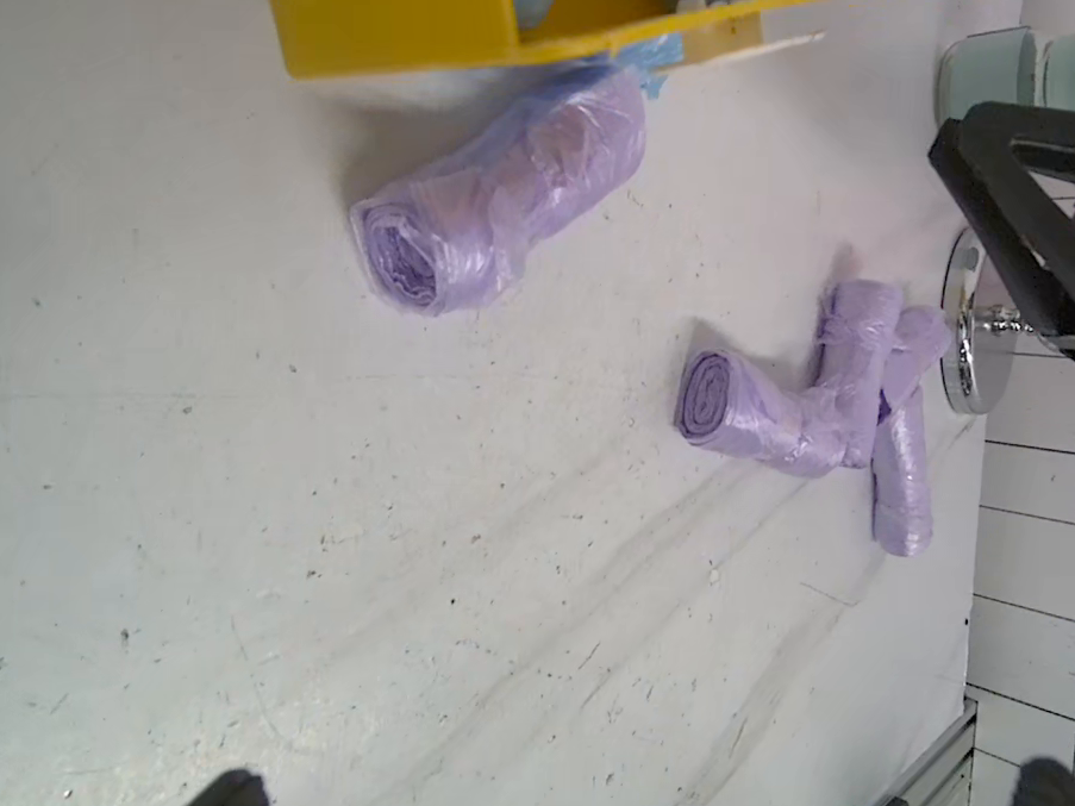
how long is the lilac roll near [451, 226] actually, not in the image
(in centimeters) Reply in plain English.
In real life, the lilac roll near [451, 226] is about 10.7 cm long.
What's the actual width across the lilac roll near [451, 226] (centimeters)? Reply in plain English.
The span of the lilac roll near [451, 226] from edge to edge is 3.5 cm.
